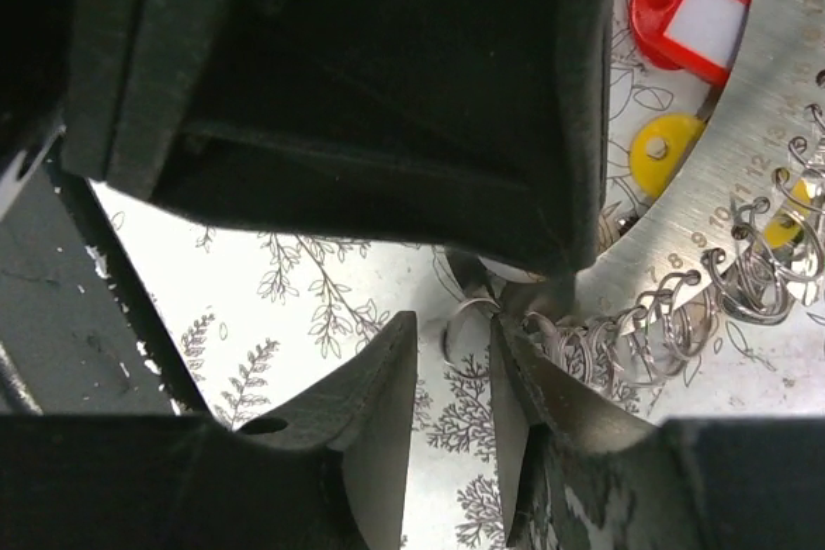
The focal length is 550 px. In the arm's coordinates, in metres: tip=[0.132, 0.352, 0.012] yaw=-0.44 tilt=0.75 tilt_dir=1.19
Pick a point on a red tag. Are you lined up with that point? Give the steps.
Red tag: pixel (689, 3)
Where the gripper would land if it went straight down: (453, 323)
Offset right in the image ≈ 0.057 m
Offset up in the image ≈ 0.082 m
Image right, in the arm's axes = (cos(yaw), sin(yaw)) = (cos(-0.44), sin(-0.44)) = (0.905, -0.426)
Image up, in the arm's axes = (-sin(yaw), cos(yaw)) = (0.426, 0.905)
Move = offset right × image right + offset up × image up = 0.057 × (0.905, -0.426) + 0.082 × (0.426, 0.905) = (0.087, 0.050) m
New position = tip + move = (0.132, 0.352) + (0.087, 0.050) = (0.219, 0.402) m
Length of the move = √(0.087² + 0.050²) = 0.100 m
Lined up (within 0.02 m)? 0.100 ≥ 0.02, so no
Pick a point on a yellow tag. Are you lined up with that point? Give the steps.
Yellow tag: pixel (664, 141)
Where the gripper would land if it went straight down: (453, 323)
Offset right in the image ≈ 0.055 m
Offset up in the image ≈ 0.050 m
Image right, in the arm's axes = (cos(yaw), sin(yaw)) = (cos(-0.44), sin(-0.44)) = (0.905, -0.426)
Image up, in the arm's axes = (-sin(yaw), cos(yaw)) = (0.426, 0.905)
Move = offset right × image right + offset up × image up = 0.055 × (0.905, -0.426) + 0.050 × (0.426, 0.905) = (0.071, 0.022) m
New position = tip + move = (0.132, 0.352) + (0.071, 0.022) = (0.203, 0.374) m
Length of the move = √(0.071² + 0.022²) = 0.074 m
Lined up (within 0.02 m)? 0.074 ≥ 0.02, so no
